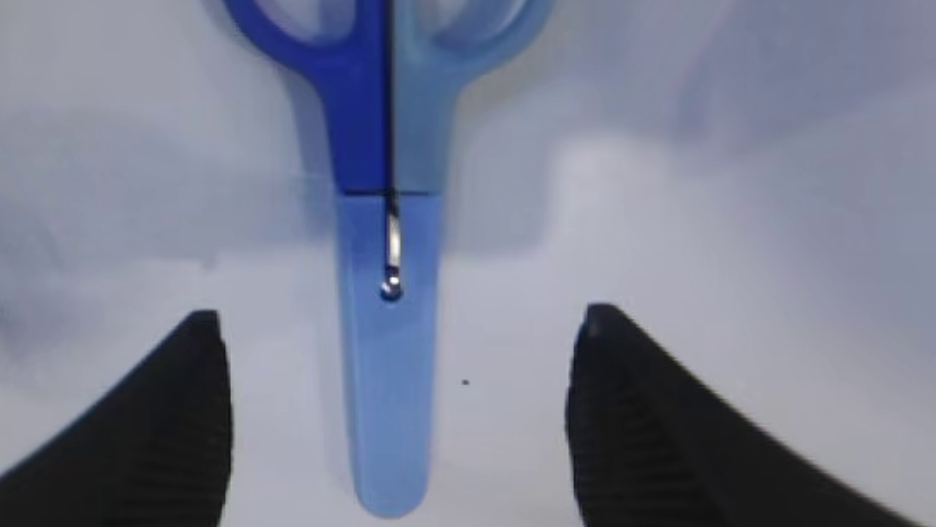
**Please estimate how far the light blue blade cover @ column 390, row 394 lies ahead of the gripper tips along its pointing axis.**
25 millimetres

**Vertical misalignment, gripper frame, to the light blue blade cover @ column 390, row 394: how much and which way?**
33 millimetres down

